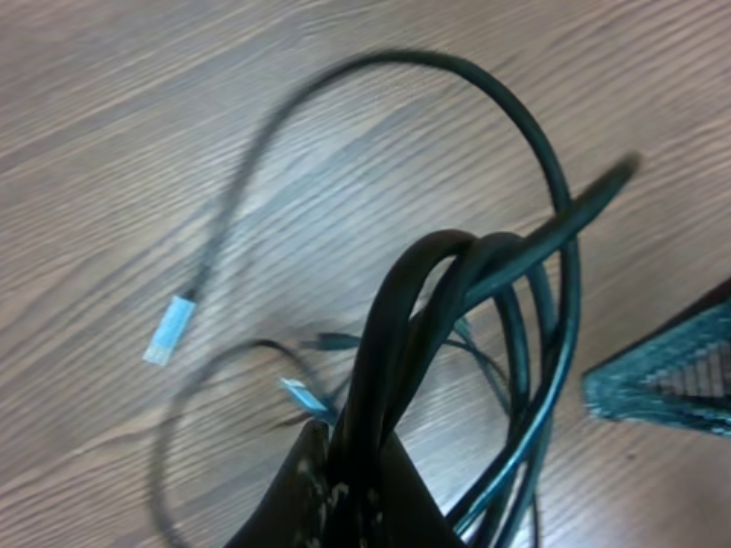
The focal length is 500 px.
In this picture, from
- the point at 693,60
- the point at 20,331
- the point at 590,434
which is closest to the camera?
the point at 20,331

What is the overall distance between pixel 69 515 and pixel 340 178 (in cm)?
31.6

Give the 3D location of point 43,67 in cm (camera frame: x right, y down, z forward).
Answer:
(-23.9, -15.3, 36.1)

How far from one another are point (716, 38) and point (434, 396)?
1.295ft

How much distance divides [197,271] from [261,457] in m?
0.15

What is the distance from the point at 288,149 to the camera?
1.247 feet

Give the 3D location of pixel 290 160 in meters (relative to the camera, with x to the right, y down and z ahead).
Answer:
(-0.058, -0.087, 0.380)

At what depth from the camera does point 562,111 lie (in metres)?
0.41

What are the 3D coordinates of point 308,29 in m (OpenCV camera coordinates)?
(-0.045, -0.192, 0.387)

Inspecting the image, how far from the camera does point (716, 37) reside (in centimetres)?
43.1

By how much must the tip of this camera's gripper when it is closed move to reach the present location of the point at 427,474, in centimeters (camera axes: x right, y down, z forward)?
(5.0, 12.1, 28.7)

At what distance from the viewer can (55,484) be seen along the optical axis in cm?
34.8

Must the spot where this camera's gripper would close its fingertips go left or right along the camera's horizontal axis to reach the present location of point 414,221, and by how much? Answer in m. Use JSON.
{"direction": "right", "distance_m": 0.041}

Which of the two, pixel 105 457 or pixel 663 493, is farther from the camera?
pixel 663 493

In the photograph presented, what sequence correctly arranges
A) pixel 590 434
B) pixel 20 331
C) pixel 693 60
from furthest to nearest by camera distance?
pixel 693 60
pixel 590 434
pixel 20 331

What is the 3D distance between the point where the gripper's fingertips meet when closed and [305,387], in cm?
28.6

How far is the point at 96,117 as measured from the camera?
0.36 m

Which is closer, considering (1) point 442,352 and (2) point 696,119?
(1) point 442,352

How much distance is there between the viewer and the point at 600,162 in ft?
1.35

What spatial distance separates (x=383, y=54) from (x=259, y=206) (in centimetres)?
15.7

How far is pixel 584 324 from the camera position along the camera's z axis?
40.3cm

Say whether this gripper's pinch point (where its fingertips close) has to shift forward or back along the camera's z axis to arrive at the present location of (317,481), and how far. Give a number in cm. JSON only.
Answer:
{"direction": "back", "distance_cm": 2.3}

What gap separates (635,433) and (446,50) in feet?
1.14

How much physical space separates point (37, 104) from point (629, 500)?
55.5 centimetres

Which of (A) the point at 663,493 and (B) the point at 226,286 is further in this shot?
(A) the point at 663,493

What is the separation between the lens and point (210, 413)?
364 millimetres

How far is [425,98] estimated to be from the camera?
1.298 ft
